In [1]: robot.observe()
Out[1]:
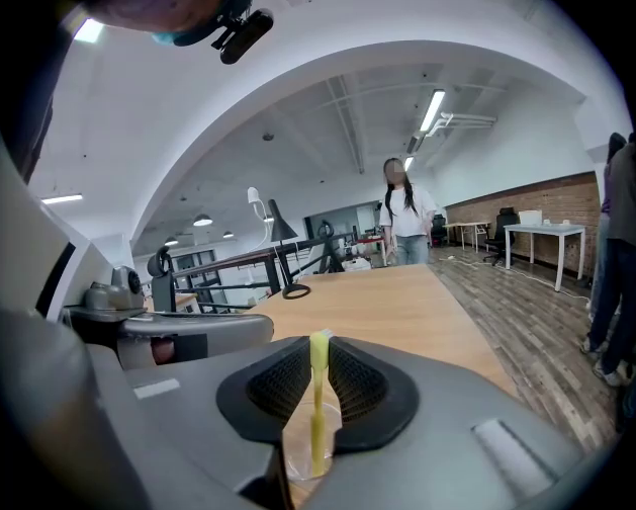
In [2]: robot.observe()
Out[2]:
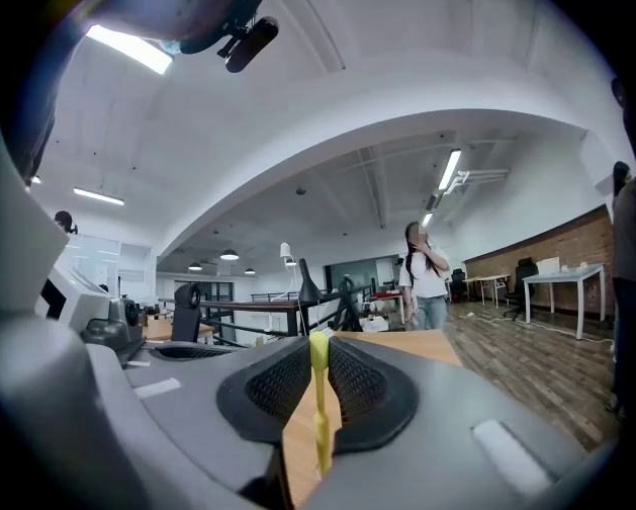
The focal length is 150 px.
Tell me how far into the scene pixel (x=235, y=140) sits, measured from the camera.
1.74 m
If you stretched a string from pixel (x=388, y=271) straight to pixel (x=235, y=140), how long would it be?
5.45 m
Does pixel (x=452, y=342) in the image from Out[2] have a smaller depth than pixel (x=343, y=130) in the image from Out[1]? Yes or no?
Yes
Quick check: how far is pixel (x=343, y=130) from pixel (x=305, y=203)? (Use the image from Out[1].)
2.92 m
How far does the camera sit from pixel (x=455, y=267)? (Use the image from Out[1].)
2.38 m
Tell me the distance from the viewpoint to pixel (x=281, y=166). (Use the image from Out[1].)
4.05 m
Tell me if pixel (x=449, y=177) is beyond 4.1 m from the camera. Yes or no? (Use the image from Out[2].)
No
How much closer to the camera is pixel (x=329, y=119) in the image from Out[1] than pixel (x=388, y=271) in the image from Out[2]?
2.50 m
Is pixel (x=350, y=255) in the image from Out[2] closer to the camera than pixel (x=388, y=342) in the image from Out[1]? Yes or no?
No
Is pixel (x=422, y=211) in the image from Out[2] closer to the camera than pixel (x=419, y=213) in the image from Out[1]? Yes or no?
No
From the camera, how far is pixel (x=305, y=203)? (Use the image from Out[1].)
5.53 m
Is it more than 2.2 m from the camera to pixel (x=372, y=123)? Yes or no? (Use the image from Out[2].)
No
